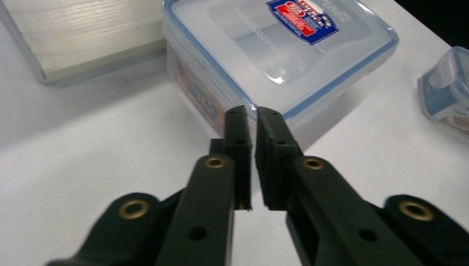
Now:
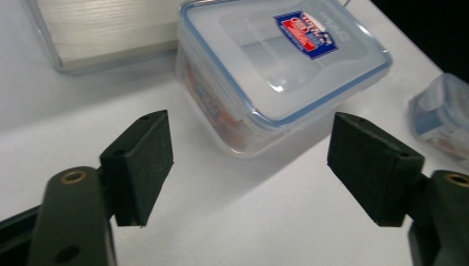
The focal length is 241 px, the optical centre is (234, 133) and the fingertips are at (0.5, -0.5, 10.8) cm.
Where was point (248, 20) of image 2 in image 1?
[239, 9]
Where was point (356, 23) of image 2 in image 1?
[356, 2]
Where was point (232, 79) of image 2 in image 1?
[227, 74]
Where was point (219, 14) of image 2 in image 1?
[207, 6]
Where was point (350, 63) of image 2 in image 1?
[353, 45]
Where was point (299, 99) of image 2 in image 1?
[301, 89]
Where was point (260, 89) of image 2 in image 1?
[259, 83]
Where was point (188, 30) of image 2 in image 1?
[174, 26]
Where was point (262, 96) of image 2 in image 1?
[261, 91]
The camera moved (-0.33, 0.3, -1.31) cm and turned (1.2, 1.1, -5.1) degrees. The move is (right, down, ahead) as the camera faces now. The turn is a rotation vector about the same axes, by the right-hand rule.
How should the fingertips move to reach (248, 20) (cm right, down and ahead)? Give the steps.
In image 1: (239, 9)
Lens distortion: small
Without the rotation = (239, 9) rotated by (-1.2, -1.1, 5.1) degrees = (245, 16)
Parallax in y = 16 - 20 = -4 px, too small to triangulate
Estimated depth ≈ 19.2 cm
Right of the camera = (x - centre x) · depth / focal length = (248 - 234) · 19.2 / 241 = 1.1 cm
Down from the camera = (y - centre y) · depth / focal length = (20 - 133) · 19.2 / 241 = -9.0 cm
Offset = (right, down, depth) - fingertips = (1.1, -9.0, 19.2) - (0.5, -0.5, 10.8) = (0.6, -8.5, 8.4) cm
Between the fingers? no
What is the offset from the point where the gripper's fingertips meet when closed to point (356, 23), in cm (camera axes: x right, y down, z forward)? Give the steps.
In image 1: (356, 2)
Lens distortion: small
Without the rotation = (356, 2) rotated by (-1.2, -1.1, 5.1) degrees = (360, 21)
Parallax in x = 360 - 356 = 4 px, too small to triangulate
Estimated depth ≈ 25.2 cm
Right of the camera = (x - centre x) · depth / focal length = (356 - 234) · 25.2 / 241 = 12.8 cm
Down from the camera = (y - centre y) · depth / focal length = (23 - 133) · 25.2 / 241 = -11.5 cm
Offset = (right, down, depth) - fingertips = (12.8, -11.5, 25.2) - (0.5, -0.5, 10.8) = (12.3, -11.0, 14.4) cm
Between the fingers? no
